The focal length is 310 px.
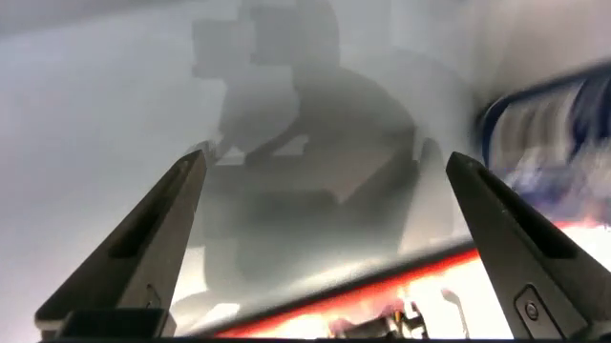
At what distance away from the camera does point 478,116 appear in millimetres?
161

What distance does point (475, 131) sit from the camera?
0.162 meters

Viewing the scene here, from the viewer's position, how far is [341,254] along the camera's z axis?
0.523ft

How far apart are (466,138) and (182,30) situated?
0.150 meters

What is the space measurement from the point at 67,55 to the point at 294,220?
0.130m

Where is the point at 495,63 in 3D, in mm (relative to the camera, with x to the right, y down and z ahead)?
(98, -60, 158)

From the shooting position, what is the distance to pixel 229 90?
0.484ft

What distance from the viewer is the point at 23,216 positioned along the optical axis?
0.469 feet

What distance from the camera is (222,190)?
0.151 metres

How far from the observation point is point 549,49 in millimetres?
160

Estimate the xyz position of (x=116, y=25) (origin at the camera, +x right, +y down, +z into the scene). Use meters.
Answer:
(-0.086, -0.071, 0.140)

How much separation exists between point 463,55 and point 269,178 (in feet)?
0.383

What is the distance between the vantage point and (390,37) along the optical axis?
15.3 cm

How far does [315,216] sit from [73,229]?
115 millimetres

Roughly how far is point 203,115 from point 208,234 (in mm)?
57

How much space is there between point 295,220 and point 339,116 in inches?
2.21

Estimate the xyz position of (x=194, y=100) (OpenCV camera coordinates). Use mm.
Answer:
(-52, -37, 146)

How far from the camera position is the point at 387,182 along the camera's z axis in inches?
6.26
